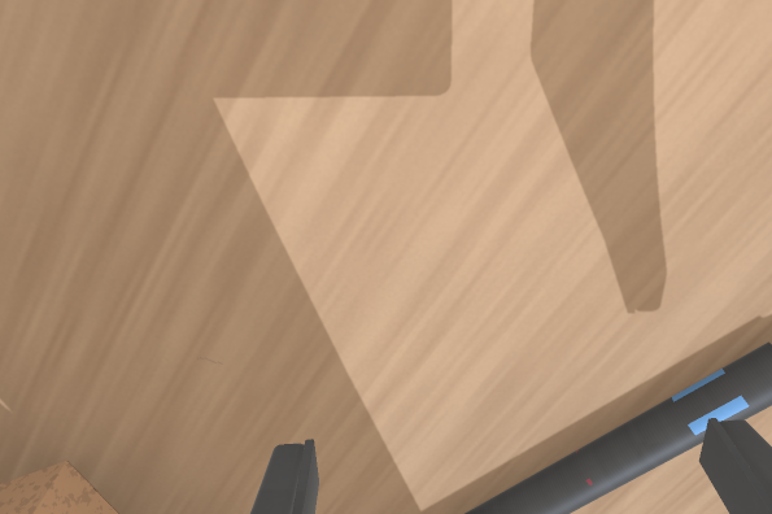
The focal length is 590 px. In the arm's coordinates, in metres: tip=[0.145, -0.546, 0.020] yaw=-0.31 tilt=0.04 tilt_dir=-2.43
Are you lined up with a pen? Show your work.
Pen: at (680, 421)
Going straight down, the gripper lands at: (493, 355)
Offset right in the picture: about 0.034 m
Offset up in the picture: about -0.011 m
Picture right, in the arm's axes = (cos(yaw), sin(yaw)) = (cos(-0.31), sin(-0.31)) = (0.952, -0.305)
Picture up, in the arm's axes = (-sin(yaw), cos(yaw)) = (0.305, 0.952)
Move = offset right * picture right + offset up * picture up = 0.034 * (0.952, -0.305) + (-0.011) * (0.305, 0.952) = (0.029, -0.021) m
Goal = tip + move = (0.145, -0.546) + (0.029, -0.021) = (0.174, -0.567) m
Distance to move = sqrt(0.029^2 + (-0.021)^2) = 0.036 m
Lined up (within 0.02 m)? 0.036 >= 0.02, so no
